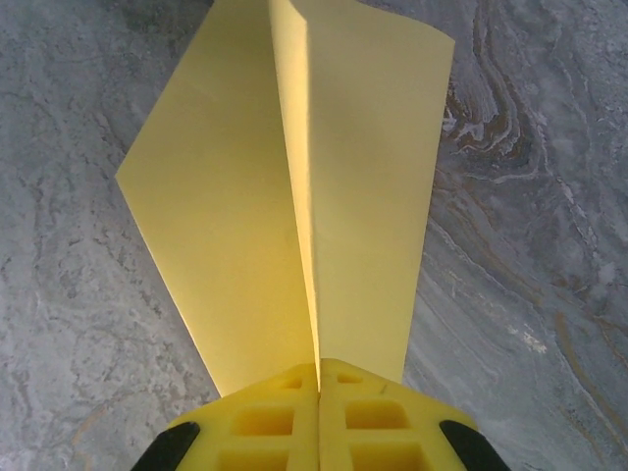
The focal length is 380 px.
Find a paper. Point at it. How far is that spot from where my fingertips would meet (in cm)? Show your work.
Where the fingertips would meet: pixel (319, 381), depth: about 9.3 cm
Paper: pixel (271, 299), depth: about 11.3 cm
Ahead = object depth - fingertip depth = 11.3 - 9.3 = 2.0 cm
Right of the fingertips: about -1.4 cm
Down from the fingertips: about -1.7 cm
Straight-line distance = sqrt(ahead^2 + right^2 + down^2) = sqrt(2.0^2 + (-1.4)^2 + (-1.7)^2) = 3.0 cm
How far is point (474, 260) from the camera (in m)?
0.128
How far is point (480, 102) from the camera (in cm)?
15.4
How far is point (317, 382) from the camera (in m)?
0.079
